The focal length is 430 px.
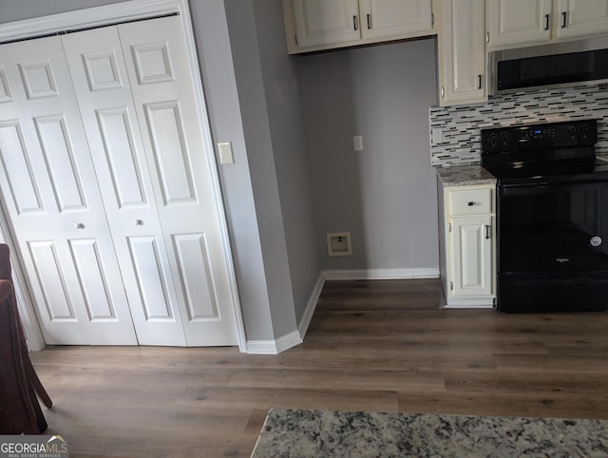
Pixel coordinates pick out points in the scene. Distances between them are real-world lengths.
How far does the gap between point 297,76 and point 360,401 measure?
2249mm

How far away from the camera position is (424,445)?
58 cm

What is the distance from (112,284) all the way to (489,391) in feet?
7.62

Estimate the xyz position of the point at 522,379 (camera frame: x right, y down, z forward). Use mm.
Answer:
(1088, 752, 2139)

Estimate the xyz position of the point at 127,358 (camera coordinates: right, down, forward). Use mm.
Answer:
(-1145, 842, 2783)

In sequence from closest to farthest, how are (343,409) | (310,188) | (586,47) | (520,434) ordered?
(520,434) < (343,409) < (586,47) < (310,188)

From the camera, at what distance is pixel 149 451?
1.96 metres

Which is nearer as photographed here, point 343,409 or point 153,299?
point 343,409

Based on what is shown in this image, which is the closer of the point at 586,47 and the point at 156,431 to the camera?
the point at 156,431

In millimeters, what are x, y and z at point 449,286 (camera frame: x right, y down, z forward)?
(970, 382, 2852)

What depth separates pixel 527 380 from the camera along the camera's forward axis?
2127 mm

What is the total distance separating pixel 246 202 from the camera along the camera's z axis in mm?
2434

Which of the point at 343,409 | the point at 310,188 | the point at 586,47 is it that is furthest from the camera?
the point at 310,188

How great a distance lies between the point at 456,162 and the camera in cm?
318

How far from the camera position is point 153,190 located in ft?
8.44

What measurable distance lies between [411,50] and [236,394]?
2552mm

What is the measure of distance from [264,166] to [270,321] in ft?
3.06

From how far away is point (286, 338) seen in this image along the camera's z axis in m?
2.66

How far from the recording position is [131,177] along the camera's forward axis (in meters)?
2.58

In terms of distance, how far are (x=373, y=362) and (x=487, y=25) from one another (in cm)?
215

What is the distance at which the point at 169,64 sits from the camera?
2359mm

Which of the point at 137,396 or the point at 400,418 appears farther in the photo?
the point at 137,396

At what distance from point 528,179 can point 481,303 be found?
0.87 meters
